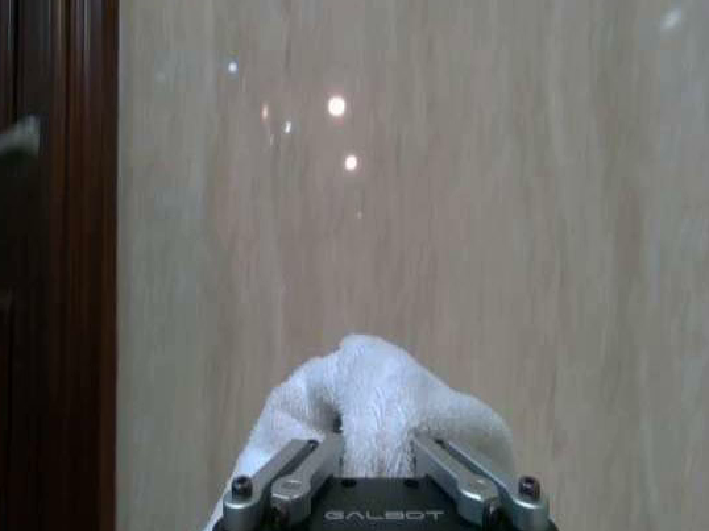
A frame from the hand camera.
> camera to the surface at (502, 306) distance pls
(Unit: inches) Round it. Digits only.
13
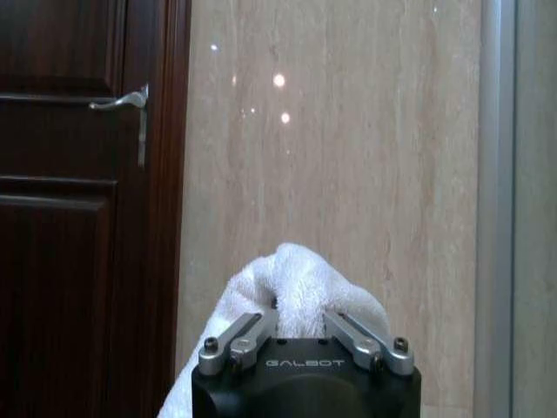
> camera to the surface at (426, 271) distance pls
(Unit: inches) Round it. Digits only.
18
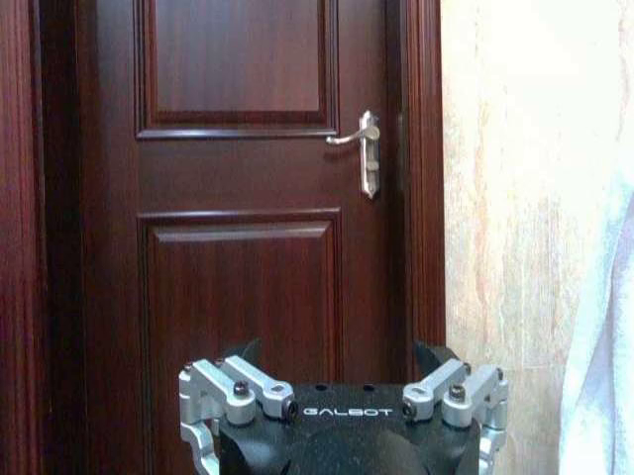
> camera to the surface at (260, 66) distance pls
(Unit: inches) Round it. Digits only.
29
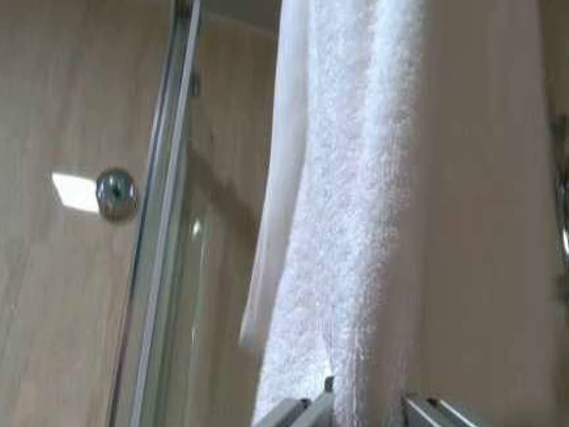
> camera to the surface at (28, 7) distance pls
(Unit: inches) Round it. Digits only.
49
